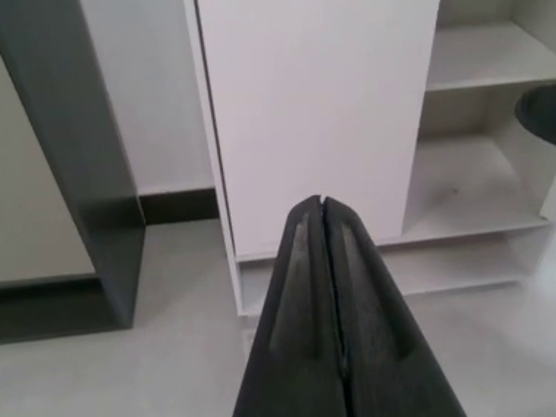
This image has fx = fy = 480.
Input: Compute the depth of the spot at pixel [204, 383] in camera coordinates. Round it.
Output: It's roughly 0.57 m from the lens.
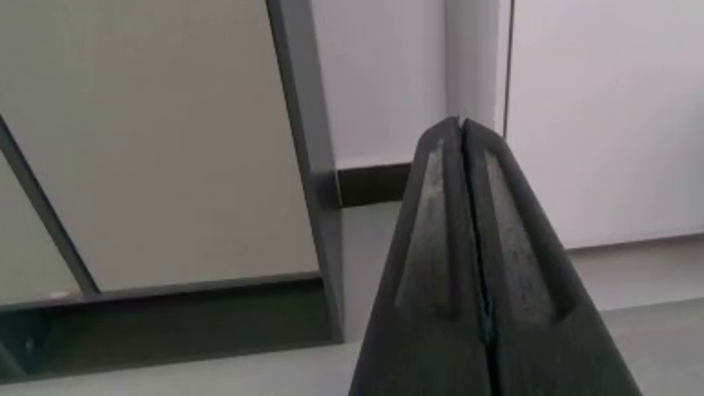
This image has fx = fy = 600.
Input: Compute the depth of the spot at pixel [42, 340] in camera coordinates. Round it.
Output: It's roughly 0.64 m from the lens.
